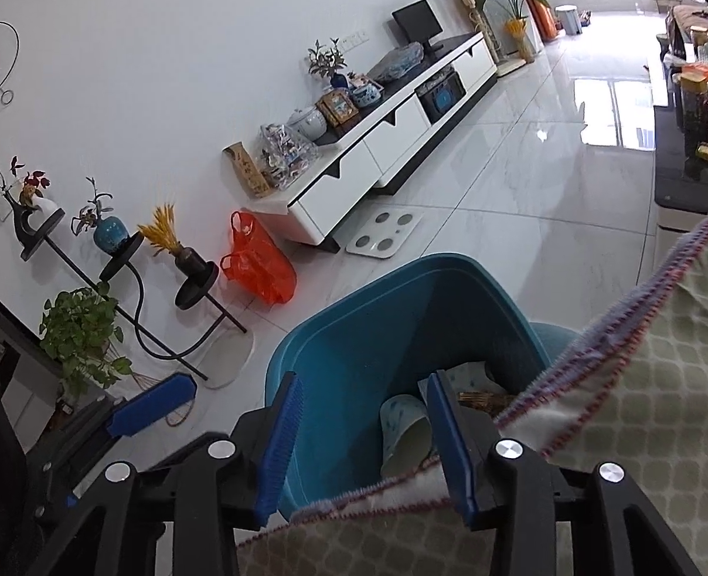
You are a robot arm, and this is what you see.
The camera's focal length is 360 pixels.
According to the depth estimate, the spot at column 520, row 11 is 207 cm from the camera.
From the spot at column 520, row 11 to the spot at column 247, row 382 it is 327 cm.
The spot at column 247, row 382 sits 134 cm from the camera.
